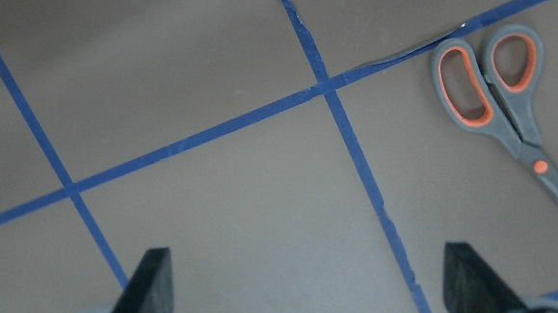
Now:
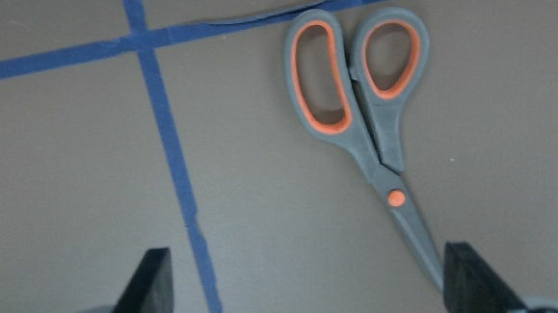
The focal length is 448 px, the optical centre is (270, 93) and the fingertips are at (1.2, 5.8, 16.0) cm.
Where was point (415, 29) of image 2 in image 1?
[529, 37]
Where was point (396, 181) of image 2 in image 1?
[537, 153]
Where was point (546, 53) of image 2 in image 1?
out of view
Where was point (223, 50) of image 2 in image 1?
[385, 81]
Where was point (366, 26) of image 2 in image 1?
[491, 42]
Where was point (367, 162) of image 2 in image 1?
[511, 142]
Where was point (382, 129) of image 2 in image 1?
[518, 115]
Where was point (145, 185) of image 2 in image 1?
[342, 189]
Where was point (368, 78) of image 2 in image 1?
[500, 80]
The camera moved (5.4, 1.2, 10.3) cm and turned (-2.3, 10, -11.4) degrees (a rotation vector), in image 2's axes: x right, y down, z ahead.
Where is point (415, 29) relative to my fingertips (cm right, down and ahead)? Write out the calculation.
Same point in image 1: (529, 37)
Lens distortion: small
Corrected for the turn = (529, 37) rotated by (2.3, -10, 11.4) degrees = (441, 65)
Shift in y = 65 - 29 = 36 px
Pixels from centre = 65 - 93 = -28 px
Depth = (focal length * move down - pixels from centre * move ahead) / shift = (448 * 1.2 - (-28) * 10.3) / 36 = (537.6 - (-288.4)) / 36 = 826 / 36 = 22.9 cm
Right of the camera = (x - centre x) * depth / focal length = (415 - 270) * 22.9 / 448 = 7.4 cm
Down from the camera = (y - centre y) * depth / focal length = (29 - 93) * 22.9 / 448 = -3.3 cm
Offset = (right, down, depth) - fingertips = (7.4, -3.3, 22.9) - (1.2, 5.8, 16.0) = (6.2, -9.1, 6.9) cm
Between the fingers? no
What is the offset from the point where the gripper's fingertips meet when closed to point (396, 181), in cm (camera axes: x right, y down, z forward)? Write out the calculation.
Same point in image 1: (537, 153)
Lens distortion: small
Corrected for the turn = (537, 153) rotated by (2.3, -10, 11.4) degrees = (426, 171)
Shift in x = 426 - 396 = 30 px
Pixels from centre = 426 - 270 = 156 px
Depth = (focal length * move right - pixels from centre * move ahead) / shift = (448 * 5.4 - 156 * 10.3) / 30 = (2419.2 - 1606.8) / 30 = 812.4 / 30 = 27.1 cm
Right of the camera = (x - centre x) * depth / focal length = (396 - 270) * 27.1 / 448 = 7.6 cm
Down from the camera = (y - centre y) * depth / focal length = (181 - 93) * 27.1 / 448 = 5.3 cm
Offset = (right, down, depth) - fingertips = (7.6, 5.3, 27.1) - (1.2, 5.8, 16.0) = (6.4, -0.5, 11.1) cm
Between the fingers? no
